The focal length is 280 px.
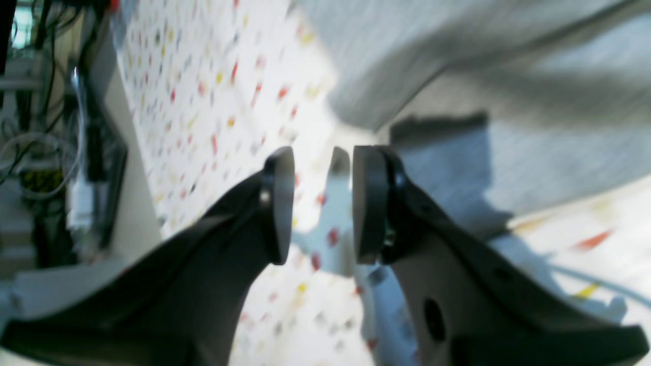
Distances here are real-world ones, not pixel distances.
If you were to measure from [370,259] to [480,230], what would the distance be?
0.194 ft

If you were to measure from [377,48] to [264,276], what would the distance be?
7.04 inches

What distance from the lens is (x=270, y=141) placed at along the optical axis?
0.20 meters

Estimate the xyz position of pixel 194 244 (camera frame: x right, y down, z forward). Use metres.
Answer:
(-0.033, 0.014, 0.067)

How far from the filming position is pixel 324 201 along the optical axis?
6.95 inches

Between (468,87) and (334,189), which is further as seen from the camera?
(334,189)

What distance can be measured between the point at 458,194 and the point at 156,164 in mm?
347

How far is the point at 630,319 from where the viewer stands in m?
0.09

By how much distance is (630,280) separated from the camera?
0.303 ft

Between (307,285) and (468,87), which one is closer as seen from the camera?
(468,87)

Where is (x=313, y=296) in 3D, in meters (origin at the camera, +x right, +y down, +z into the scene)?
(-0.012, 0.075, 0.187)

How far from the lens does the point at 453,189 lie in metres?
0.13

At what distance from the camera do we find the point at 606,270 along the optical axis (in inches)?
3.78

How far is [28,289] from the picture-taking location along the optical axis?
0.35 meters

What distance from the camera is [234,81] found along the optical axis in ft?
0.76

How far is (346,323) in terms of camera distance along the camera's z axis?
170 mm

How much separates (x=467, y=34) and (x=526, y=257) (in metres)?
0.10

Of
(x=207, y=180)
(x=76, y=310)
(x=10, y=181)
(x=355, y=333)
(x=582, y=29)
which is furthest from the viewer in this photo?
(x=10, y=181)

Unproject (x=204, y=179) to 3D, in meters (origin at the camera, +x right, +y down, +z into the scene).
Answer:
(-0.123, -0.006, 0.268)

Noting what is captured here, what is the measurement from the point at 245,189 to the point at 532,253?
113 mm

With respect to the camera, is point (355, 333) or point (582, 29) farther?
point (355, 333)

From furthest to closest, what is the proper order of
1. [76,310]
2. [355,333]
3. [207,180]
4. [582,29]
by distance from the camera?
1. [207,180]
2. [355,333]
3. [582,29]
4. [76,310]

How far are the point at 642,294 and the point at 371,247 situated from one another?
0.09m
